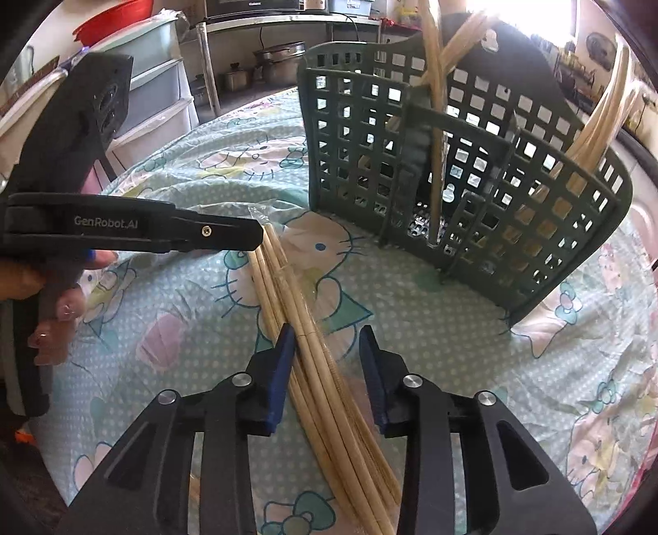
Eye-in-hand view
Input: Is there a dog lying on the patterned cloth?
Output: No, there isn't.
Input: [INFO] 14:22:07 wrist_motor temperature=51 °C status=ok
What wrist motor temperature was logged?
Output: 51 °C
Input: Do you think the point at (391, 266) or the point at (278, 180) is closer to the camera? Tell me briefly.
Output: the point at (391, 266)
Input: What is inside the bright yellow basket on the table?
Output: The basket is dark green, and it holds wooden chopsticks.
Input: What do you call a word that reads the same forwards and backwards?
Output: A palindrome
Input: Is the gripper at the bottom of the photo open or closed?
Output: The gripper is open.
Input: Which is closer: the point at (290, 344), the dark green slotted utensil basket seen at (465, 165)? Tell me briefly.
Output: The nearer one is the point at (290, 344).
